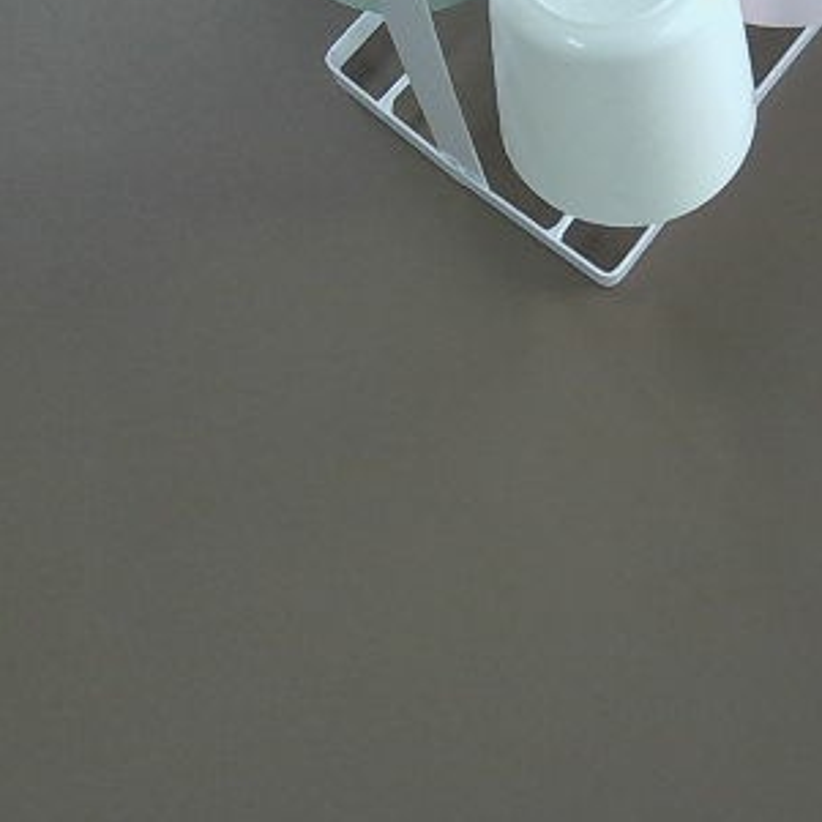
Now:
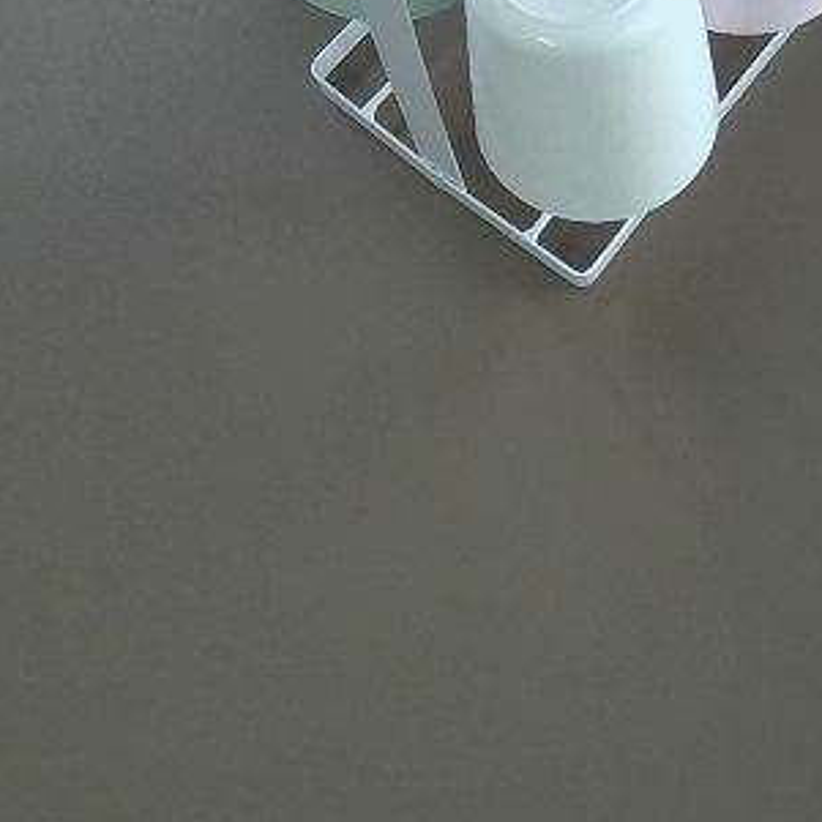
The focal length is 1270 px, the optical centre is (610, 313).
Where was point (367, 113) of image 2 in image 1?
[384, 105]
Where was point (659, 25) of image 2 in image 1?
[695, 25]
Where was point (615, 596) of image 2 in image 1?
[644, 610]
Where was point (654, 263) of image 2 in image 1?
[683, 262]
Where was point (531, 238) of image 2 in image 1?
[554, 236]
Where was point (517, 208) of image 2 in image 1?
[540, 208]
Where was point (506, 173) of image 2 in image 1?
[530, 173]
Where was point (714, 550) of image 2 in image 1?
[746, 562]
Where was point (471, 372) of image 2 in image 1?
[493, 376]
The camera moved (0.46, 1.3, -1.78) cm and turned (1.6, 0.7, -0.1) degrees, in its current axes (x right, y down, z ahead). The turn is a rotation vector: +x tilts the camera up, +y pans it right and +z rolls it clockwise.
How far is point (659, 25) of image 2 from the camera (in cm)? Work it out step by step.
Match in image 1: (695, 25)
Lens distortion: small
With the camera's turn undone = (695, 25) rotated by (-1.6, -0.7, 0.1) degrees = (679, 62)
Parallax in y = 62 - 25 = 37 px
Pixels from centre = 62 - 313 = -251 px
Depth = (focal length * move down - pixels from centre * move ahead) / parallax = (1270 * 1.3 - (-251) * (-1.78)) / 37 = (1651 - 446.78) / 37 = 1204.22 / 37 = 32.5 cm
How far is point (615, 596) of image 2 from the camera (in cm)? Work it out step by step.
Match in image 1: (644, 610)
Lens distortion: small
With the camera's turn undone = (644, 610) rotated by (-1.6, -0.7, 0.1) degrees = (628, 648)
Parallax in y = 648 - 596 = 52 px
Pixels from centre = 648 - 313 = 335 px
Depth = (focal length * move down - pixels from centre * move ahead) / parallax = (1270 * 1.3 - 335 * (-1.78)) / 52 = (1651 - (-596.3)) / 52 = 2247.3 / 52 = 43.2 cm
